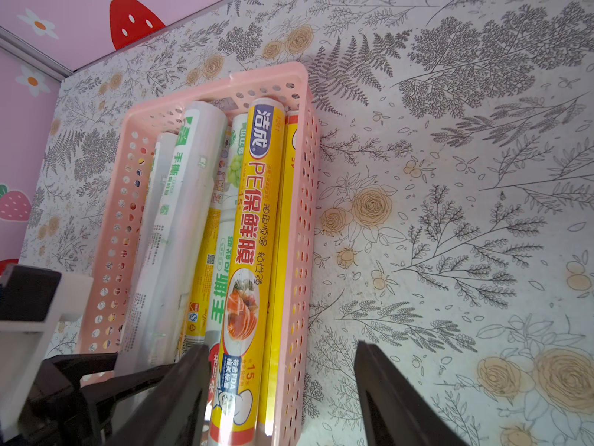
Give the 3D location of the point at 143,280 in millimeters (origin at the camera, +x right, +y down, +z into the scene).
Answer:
(-152, 52, 237)

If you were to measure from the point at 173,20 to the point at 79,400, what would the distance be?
58.3cm

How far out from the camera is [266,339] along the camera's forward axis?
0.24m

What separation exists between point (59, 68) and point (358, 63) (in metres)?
0.75

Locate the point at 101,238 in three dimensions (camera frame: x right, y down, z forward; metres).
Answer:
(-0.241, 0.018, 0.290)

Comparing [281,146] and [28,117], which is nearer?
[281,146]

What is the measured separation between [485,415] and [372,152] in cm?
23.2

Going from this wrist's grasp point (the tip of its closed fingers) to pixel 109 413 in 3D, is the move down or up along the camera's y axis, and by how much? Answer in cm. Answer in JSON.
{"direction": "down", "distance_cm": 7.9}

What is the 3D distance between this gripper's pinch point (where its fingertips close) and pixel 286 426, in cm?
15.1

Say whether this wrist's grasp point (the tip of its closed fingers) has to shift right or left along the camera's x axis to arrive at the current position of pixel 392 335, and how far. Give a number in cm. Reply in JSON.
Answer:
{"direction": "right", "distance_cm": 9.3}

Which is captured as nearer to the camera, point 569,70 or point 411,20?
point 569,70

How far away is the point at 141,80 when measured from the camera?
1.509 feet

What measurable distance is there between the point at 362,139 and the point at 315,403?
0.852ft

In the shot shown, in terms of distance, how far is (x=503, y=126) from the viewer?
24.0 centimetres

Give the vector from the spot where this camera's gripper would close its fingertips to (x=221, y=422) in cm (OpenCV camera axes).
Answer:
(-5.8, 10.8, 11.5)

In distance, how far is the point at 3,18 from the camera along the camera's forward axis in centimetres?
48.1

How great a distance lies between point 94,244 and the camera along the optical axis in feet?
1.38

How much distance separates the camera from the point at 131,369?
0.22m

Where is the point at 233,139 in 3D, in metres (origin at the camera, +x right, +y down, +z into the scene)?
(-0.075, -0.090, 0.285)

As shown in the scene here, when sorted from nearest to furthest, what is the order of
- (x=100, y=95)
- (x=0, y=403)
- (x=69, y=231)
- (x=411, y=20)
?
1. (x=0, y=403)
2. (x=411, y=20)
3. (x=69, y=231)
4. (x=100, y=95)

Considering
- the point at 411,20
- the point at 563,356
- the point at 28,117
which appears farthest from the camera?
the point at 28,117

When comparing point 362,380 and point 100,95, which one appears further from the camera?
point 100,95

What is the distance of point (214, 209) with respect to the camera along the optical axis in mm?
285

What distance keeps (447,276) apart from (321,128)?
19.6 centimetres

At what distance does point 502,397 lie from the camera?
0.678ft

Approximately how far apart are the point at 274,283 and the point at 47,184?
62.1 centimetres

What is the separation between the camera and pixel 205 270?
0.27m
